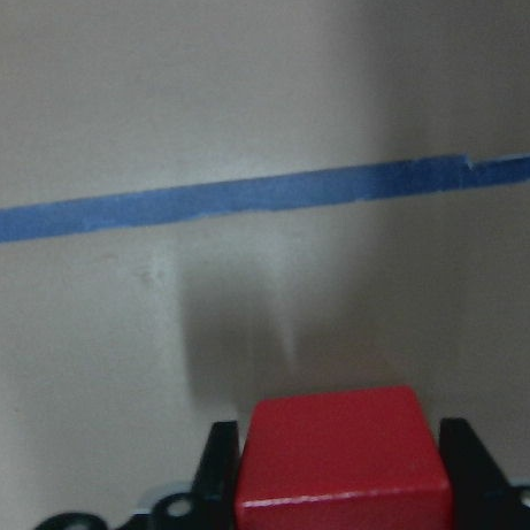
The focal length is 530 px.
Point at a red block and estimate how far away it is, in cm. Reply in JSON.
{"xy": [343, 460], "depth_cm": 12.2}
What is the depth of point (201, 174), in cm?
15.2
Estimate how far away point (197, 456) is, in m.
0.17
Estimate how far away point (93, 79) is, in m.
0.15
